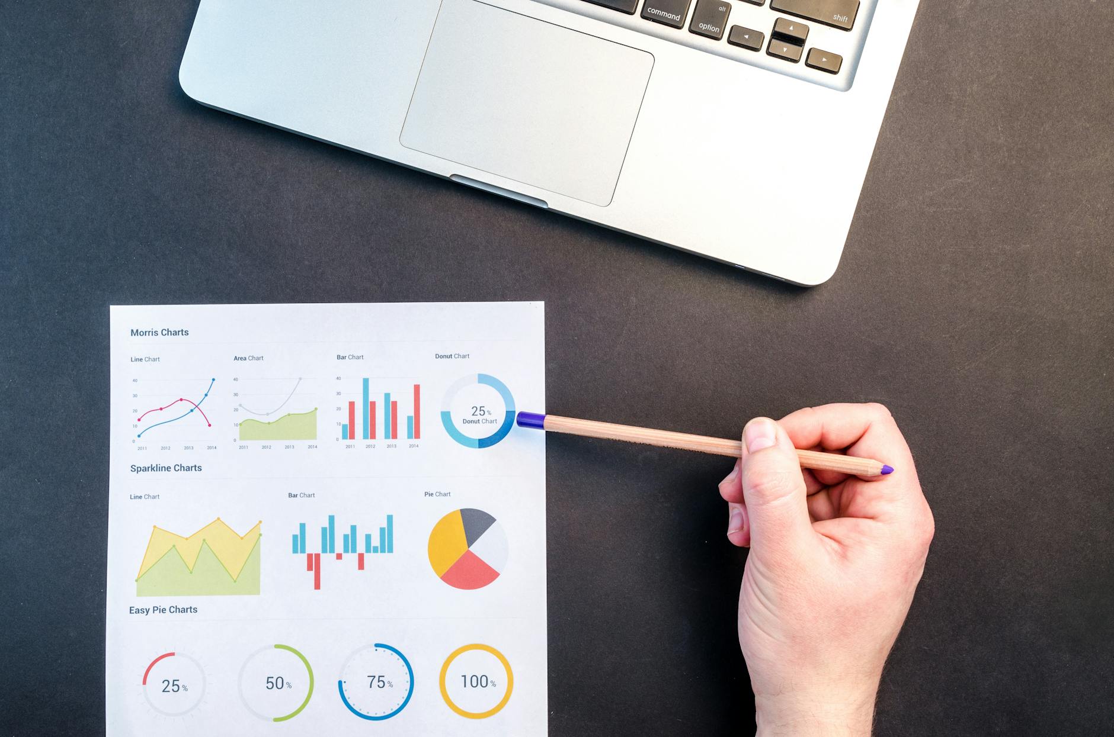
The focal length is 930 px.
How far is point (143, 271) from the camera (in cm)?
47.0
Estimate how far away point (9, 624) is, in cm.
46.9
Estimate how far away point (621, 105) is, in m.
0.435
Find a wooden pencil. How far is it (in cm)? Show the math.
Location: (692, 442)
Opposite edges: (518, 419), (892, 469)
Span in pixels = √((892 - 518)² + (469 - 419)²) = 377 px
Real span ≈ 17.6 cm
Distance = focal length × real span / span in pixels = 930 × 17.6 / 377 = 43.4 cm
